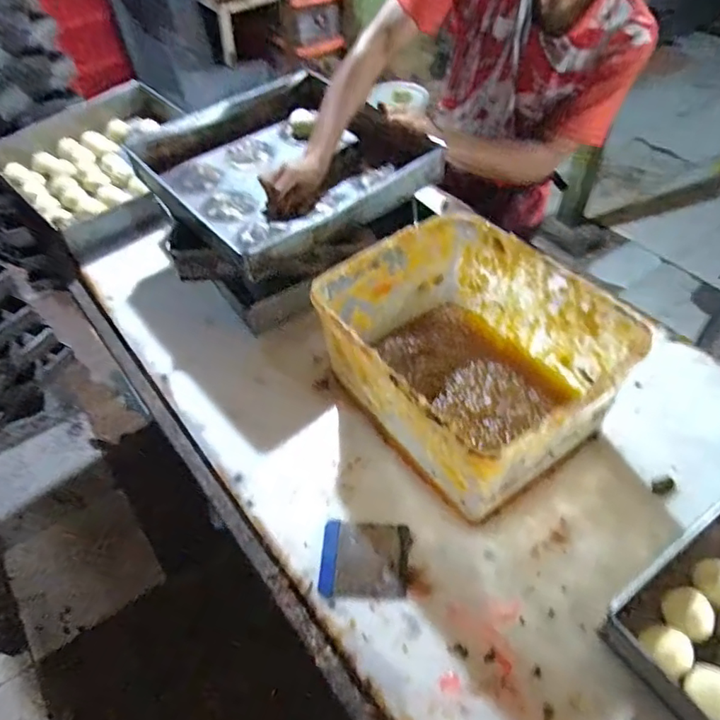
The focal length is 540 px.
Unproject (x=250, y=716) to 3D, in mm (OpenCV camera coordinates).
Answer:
(-294, 962, 1382)

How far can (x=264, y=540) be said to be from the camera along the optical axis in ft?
2.29

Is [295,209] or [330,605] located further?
[295,209]

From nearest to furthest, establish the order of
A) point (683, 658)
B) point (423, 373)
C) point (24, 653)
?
1. point (683, 658)
2. point (423, 373)
3. point (24, 653)

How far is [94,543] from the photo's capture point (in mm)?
1711

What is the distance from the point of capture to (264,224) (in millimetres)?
924

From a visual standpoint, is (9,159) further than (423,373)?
Yes

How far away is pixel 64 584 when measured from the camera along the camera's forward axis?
5.233 ft

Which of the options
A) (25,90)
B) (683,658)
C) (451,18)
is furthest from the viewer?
(25,90)

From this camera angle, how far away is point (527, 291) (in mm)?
794

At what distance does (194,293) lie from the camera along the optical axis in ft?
3.16

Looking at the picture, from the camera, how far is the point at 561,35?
98.2 cm

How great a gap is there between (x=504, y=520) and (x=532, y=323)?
0.963ft

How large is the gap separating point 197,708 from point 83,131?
4.891ft

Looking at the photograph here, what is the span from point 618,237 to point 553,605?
7.848ft

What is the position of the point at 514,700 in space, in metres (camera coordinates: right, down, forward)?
(0.169, 0.372, 0.558)

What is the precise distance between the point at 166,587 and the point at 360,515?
1181 millimetres

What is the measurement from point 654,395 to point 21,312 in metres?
1.97

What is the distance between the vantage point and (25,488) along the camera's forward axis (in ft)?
6.00

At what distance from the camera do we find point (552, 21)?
976 millimetres

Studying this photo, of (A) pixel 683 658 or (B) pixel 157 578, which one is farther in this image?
(B) pixel 157 578

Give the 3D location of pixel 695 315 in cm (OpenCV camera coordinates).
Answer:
(136.8, -17.5, 222.9)

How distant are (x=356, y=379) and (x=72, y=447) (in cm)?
160.0
